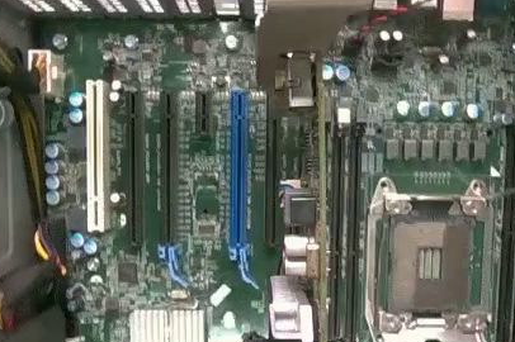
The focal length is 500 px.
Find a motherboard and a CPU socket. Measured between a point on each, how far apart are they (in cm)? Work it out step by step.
Motherboard: at (182, 184), depth ≈ 30.0 cm
CPU socket: at (426, 280), depth ≈ 30.5 cm
Offset in the image plane ≈ 16.0 cm
Depth offset = 30.5 - 30.0 = 0.5 cm
Distance = √(offset in the image plane² + depth offset²) = √(16.0² + 0.5²) = 16.0 cm
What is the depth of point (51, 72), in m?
0.275
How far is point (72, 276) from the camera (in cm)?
30.4
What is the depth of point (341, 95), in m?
0.298
